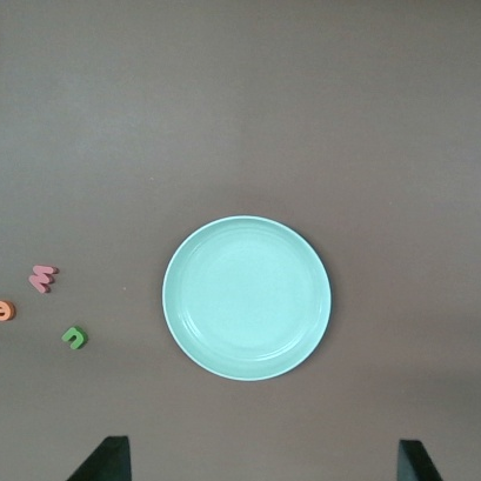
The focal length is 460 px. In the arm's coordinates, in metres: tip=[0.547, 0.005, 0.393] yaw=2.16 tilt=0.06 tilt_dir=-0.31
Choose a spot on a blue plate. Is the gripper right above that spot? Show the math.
Blue plate: at (246, 296)
Spot straight below the gripper: (301, 284)
Error right in the image ≈ -0.066 m
Error up in the image ≈ -0.015 m
Image right, in the arm's axes = (cos(yaw), sin(yaw)) = (cos(2.16), sin(2.16)) = (-0.556, 0.831)
Image up, in the arm's axes = (-sin(yaw), cos(yaw)) = (-0.831, -0.556)
Move = error right × image right + error up × image up = -0.066 × (-0.556, 0.831) + (-0.015) × (-0.831, -0.556) = (0.049, -0.047) m
New position = tip + move = (0.547, 0.005) + (0.049, -0.047) = (0.596, -0.042) m
Distance to move = √(0.049² + (-0.047)²) = 0.068 m
Lined up (within 0.02 m)? 0.068 ≥ 0.02, so no
